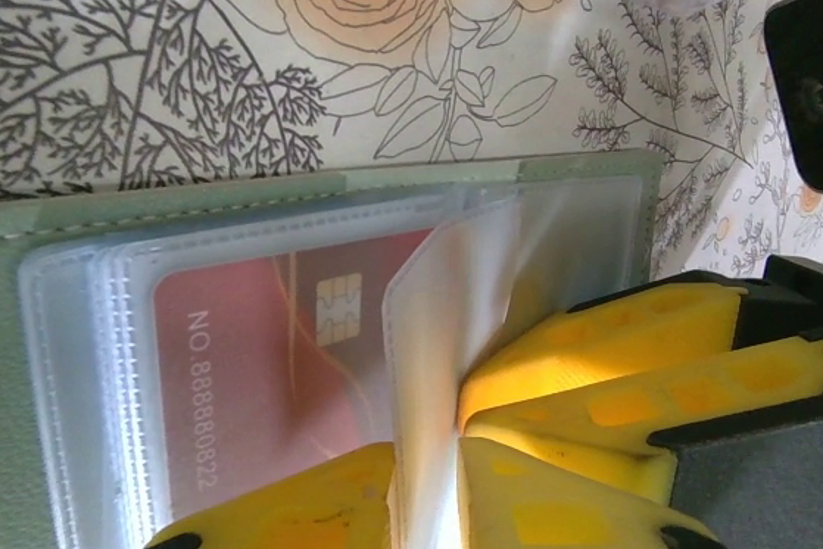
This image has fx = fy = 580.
Suppose the left side of the image were blacked out. Would the red credit card at (276,386) be hidden?
yes

Relative to the red credit card at (276,386), is steering to the right a move away from or toward it?
away from

